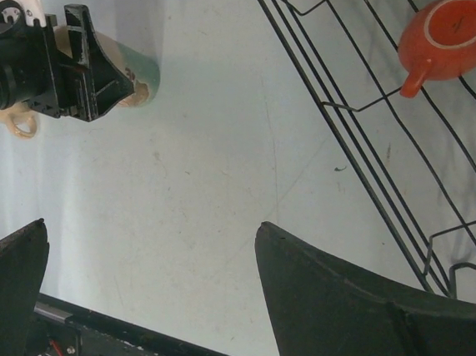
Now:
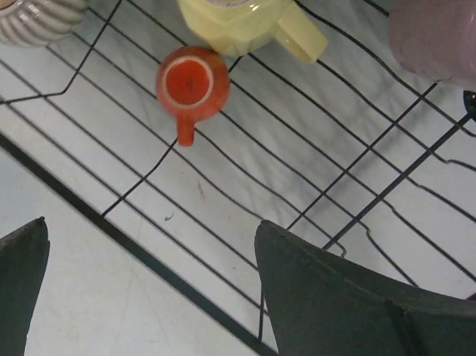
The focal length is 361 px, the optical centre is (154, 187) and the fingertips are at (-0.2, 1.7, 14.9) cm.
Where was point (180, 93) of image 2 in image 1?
[442, 31]
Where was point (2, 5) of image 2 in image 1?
out of view
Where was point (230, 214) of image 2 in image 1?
[408, 189]
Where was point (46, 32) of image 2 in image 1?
out of view
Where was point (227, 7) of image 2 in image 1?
out of view
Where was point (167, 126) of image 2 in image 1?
[387, 78]
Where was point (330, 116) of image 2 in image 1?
out of view
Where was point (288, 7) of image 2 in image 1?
out of view
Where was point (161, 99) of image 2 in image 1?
[415, 34]
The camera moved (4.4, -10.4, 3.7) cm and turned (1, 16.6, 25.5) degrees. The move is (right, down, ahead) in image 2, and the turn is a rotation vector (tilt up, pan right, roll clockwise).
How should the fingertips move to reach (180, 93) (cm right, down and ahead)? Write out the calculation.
Match in image 1: (442, 31)
Lens distortion: small
With the camera's turn undone = (442, 31) rotated by (-1, -16.6, -25.5) degrees = (226, -14)
Parallax in y = -14 - 93 = -107 px
Pixels from centre = -14 - 187 = -201 px
Depth = (focal length × move down - pixels from centre × move ahead) / parallax = (361 × (-10.4) - (-201) × 3.7) / (-107) = (-3754.4 - (-743.7)) / (-107) = -3010.7 / (-107) = 28.1 cm
Right of the camera = (x - centre x) × depth / focal length = (180 - 154) × 28.1 / 361 = 2.0 cm
Down from the camera = (y - centre y) × depth / focal length = (93 - 187) × 28.1 / 361 = -7.3 cm
Offset = (right, down, depth) - fingertips = (2.0, -7.3, 28.1) - (-0.2, 1.7, 14.9) = (2.2, -9.0, 13.2) cm
Would the fingertips close on that exact spot? no
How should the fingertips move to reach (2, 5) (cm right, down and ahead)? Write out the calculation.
Match in image 1: out of view, so can't triangulate
Depth ≈ 26.2 cm
Right of the camera ≈ -11.2 cm
Down from the camera ≈ -13.4 cm
Offset = (right, down, depth) - fingertips = (-11.2, -13.4, 26.2) - (-0.2, 1.7, 14.9) = (-11.0, -15.1, 11.3) cm
Would the fingertips close on that exact spot? no
